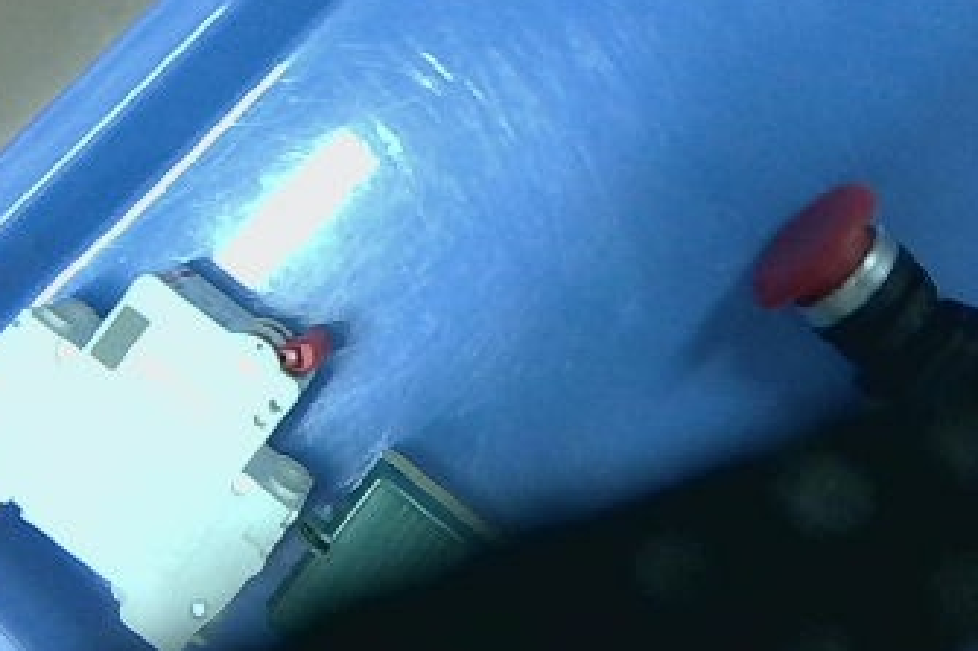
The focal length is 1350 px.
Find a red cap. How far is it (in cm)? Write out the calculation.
Location: (821, 249)
Edges: (764, 305), (875, 194)
Span in pixels = sqrt((875 - 764)^2 + (305 - 194)^2) = 157 px
Actual span: about 3.6 cm
Depth = focal length * actual span / span in pixels = 1350 * 3.6 / 157 = 31.0 cm
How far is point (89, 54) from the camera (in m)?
0.325
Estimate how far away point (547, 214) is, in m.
0.328
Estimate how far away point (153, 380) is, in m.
0.295
